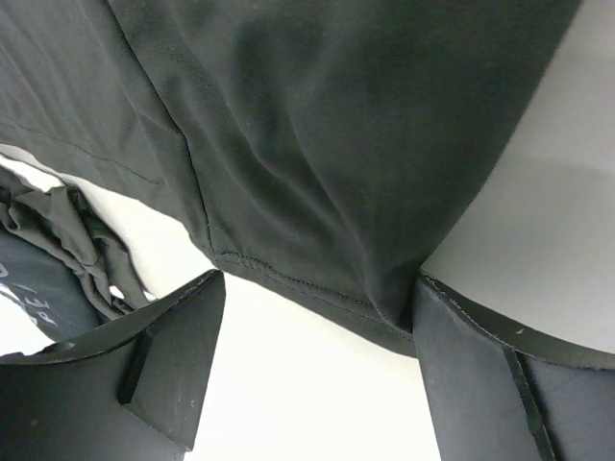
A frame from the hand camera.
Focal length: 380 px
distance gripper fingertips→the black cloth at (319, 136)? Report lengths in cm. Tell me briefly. About 6.0 cm from the black cloth at (319, 136).
